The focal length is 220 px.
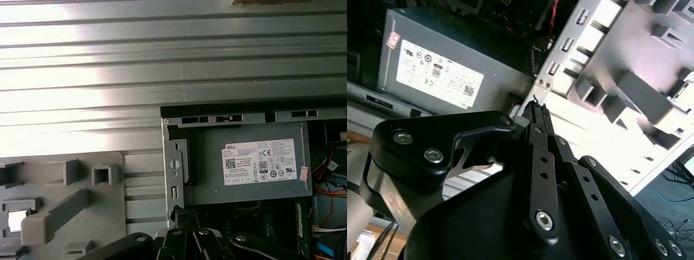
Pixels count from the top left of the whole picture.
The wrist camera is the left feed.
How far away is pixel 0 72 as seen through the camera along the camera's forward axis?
0.377m

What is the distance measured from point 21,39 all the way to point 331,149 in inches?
21.75

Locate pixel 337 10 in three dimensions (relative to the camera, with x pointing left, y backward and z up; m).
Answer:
(-0.306, -0.396, 0.229)

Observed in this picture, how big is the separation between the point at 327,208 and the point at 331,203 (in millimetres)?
10

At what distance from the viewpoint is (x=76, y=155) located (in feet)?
1.217

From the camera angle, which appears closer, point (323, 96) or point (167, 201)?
point (167, 201)

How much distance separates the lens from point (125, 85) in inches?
15.01

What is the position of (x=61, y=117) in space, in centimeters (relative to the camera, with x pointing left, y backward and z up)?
(19.8, -37.7, 2.6)

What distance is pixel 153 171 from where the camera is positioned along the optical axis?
378 mm

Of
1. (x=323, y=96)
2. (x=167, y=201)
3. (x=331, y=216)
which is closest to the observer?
(x=167, y=201)

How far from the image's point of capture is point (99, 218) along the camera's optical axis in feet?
1.199

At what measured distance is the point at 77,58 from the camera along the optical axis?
38.1 centimetres

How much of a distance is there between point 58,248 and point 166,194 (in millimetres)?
282

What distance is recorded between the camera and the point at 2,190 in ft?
1.188

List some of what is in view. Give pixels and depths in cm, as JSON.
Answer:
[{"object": "small red-and-white sticker", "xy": [303, 172], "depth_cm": 22.5}, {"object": "white label", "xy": [262, 160], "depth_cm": 22.4}, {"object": "power supply", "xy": [217, 179], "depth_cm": 22.2}, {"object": "cpu", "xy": [16, 217], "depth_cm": 34.9}]

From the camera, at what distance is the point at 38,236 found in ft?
0.741

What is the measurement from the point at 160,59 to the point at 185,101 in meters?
0.087

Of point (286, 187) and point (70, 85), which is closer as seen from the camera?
point (286, 187)
